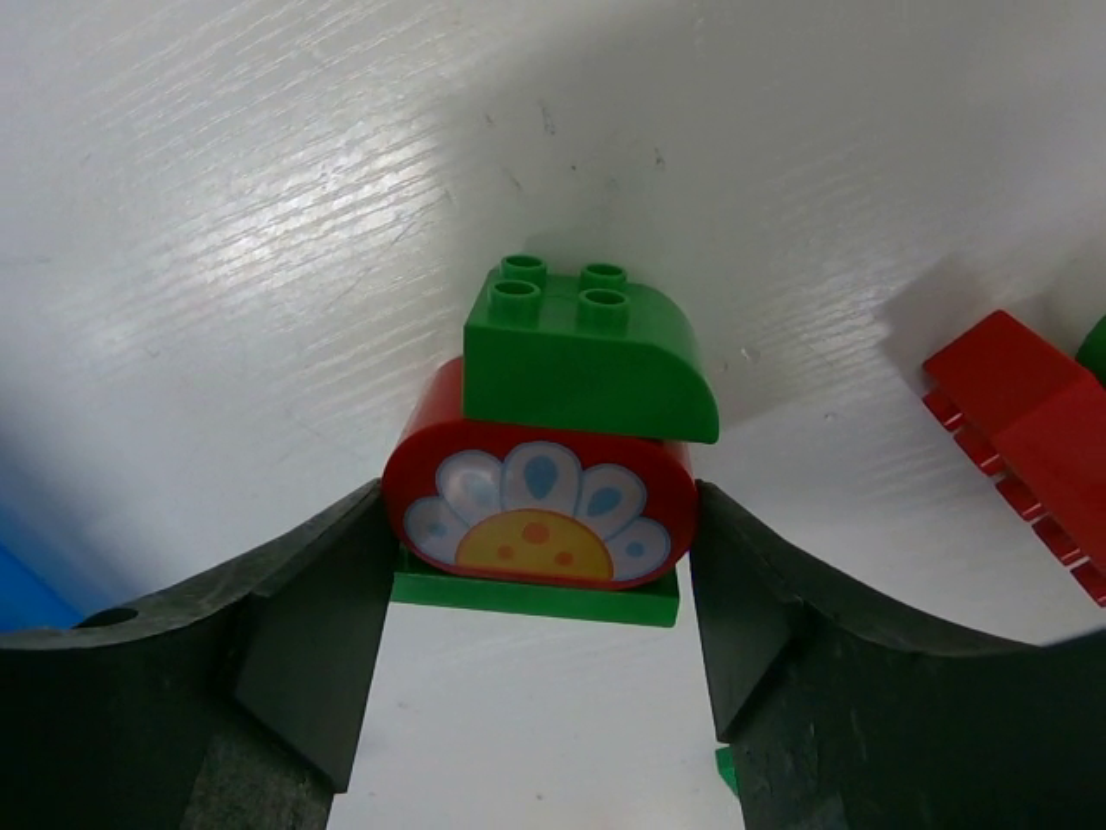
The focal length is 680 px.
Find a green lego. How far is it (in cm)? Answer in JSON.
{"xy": [593, 353], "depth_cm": 11.8}
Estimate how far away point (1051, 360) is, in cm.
12.3
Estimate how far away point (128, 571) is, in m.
0.193
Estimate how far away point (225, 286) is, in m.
0.150
